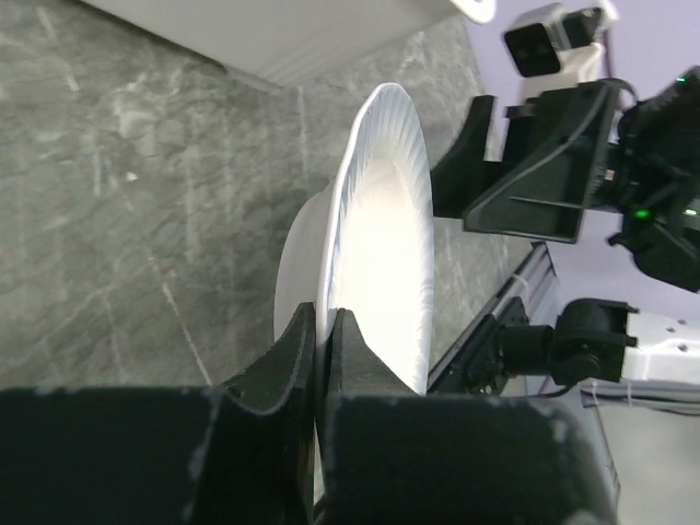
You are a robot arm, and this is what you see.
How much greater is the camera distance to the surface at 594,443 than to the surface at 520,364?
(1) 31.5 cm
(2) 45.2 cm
1

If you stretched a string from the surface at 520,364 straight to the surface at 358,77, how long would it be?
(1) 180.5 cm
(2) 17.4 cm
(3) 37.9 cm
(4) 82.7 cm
3

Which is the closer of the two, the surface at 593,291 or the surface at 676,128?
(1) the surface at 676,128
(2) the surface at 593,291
1

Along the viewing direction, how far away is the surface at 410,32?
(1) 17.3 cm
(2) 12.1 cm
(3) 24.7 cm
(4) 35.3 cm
3

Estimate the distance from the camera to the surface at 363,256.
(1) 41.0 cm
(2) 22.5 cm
2

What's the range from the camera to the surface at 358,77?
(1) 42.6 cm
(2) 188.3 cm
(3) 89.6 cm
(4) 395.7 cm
1

